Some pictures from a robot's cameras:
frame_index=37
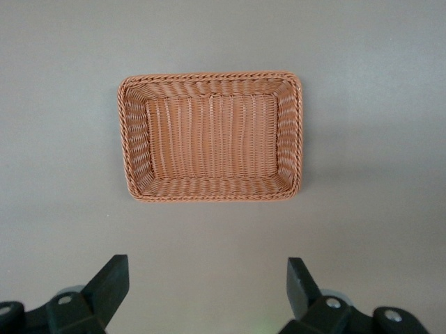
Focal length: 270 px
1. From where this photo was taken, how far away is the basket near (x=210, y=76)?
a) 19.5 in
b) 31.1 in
a
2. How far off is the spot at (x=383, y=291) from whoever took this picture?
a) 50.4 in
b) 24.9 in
b
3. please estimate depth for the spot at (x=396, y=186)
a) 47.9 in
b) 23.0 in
b
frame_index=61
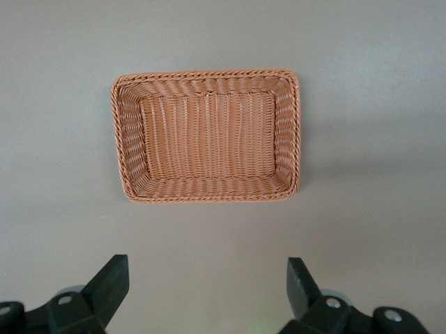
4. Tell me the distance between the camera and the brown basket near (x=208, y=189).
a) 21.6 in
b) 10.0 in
a
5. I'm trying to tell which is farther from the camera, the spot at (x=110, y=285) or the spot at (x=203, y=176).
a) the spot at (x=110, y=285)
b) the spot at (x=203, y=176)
b
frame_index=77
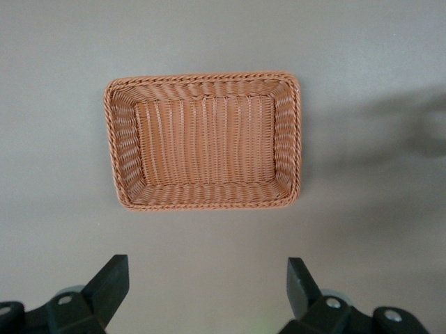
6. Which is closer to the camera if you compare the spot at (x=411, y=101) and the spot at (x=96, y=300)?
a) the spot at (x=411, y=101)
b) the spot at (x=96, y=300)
b
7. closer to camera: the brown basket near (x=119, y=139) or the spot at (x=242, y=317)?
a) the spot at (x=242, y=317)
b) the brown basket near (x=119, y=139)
b
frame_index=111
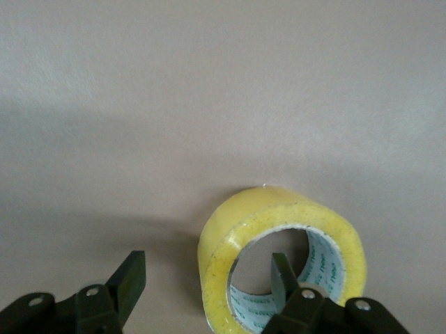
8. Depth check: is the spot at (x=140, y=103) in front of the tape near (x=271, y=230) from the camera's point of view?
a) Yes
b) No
b
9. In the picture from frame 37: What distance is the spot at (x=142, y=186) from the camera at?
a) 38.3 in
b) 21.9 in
b
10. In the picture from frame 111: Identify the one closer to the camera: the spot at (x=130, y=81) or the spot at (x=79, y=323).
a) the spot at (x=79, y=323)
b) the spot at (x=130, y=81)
a
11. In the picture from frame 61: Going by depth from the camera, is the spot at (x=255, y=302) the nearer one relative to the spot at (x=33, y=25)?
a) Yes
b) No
b
